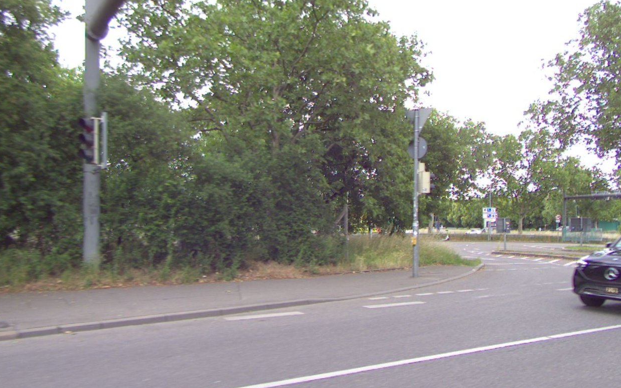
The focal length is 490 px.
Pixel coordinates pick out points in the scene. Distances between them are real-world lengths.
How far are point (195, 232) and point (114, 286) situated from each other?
2.62m

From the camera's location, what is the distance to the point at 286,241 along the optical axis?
13839 mm

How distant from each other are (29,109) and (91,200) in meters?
2.20

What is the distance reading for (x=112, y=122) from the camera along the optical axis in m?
10.4

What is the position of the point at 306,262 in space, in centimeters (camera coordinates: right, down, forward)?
(-13, 182, 1342)

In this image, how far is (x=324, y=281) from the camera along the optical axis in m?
11.8

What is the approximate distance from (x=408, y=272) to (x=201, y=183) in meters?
6.32

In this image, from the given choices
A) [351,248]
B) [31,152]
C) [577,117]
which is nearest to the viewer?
[31,152]

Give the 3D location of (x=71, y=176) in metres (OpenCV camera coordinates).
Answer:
(-5.51, -0.39, 10.87)

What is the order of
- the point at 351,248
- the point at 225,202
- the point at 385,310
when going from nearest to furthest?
the point at 385,310
the point at 225,202
the point at 351,248

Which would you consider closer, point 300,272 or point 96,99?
point 96,99

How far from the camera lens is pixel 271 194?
543 inches

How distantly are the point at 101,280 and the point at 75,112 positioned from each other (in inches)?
141

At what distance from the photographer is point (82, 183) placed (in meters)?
11.6

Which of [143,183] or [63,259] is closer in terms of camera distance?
[63,259]

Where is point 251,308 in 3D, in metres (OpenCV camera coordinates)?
(-1.06, 1.93, 8.51)

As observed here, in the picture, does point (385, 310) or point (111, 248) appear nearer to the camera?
point (385, 310)

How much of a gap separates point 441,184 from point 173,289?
17722 mm

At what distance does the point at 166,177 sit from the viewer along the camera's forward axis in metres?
11.1

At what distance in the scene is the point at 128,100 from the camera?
11.0 m

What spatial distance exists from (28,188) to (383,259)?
35.0 feet

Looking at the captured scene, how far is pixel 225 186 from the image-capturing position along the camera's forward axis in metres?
11.5

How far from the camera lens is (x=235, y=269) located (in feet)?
39.6
